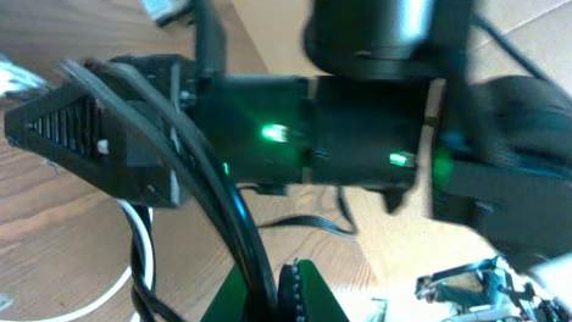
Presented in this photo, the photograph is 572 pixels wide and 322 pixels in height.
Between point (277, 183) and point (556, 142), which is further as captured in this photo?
point (277, 183)

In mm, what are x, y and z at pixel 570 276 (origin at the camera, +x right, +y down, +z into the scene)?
(117, 47, 166)

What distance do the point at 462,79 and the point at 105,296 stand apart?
1.330 ft

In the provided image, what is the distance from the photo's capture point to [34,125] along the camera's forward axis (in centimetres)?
19.3

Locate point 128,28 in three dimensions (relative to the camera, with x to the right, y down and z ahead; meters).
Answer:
(-0.242, -0.203, 0.592)

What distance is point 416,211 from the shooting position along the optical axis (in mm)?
882

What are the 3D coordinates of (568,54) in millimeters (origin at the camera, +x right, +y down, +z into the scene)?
(497, -188, 695)

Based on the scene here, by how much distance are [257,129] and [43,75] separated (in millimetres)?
392

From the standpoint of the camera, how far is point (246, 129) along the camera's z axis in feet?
0.580

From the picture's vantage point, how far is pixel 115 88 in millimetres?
165

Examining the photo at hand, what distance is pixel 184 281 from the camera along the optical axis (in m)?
0.506

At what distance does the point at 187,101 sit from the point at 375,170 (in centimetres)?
8.8

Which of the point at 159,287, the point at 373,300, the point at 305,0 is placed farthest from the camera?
the point at 373,300

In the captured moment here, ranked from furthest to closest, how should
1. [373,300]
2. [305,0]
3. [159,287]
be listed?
1. [373,300]
2. [305,0]
3. [159,287]

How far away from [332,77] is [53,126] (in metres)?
0.139

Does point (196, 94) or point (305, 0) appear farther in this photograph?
point (305, 0)

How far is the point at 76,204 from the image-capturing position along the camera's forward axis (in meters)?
0.423

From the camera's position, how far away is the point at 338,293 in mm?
802

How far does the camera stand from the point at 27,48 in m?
0.441

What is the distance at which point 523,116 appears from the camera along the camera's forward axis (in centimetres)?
15.8

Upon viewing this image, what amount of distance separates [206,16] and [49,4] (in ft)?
1.380

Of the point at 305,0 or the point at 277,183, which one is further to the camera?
the point at 305,0
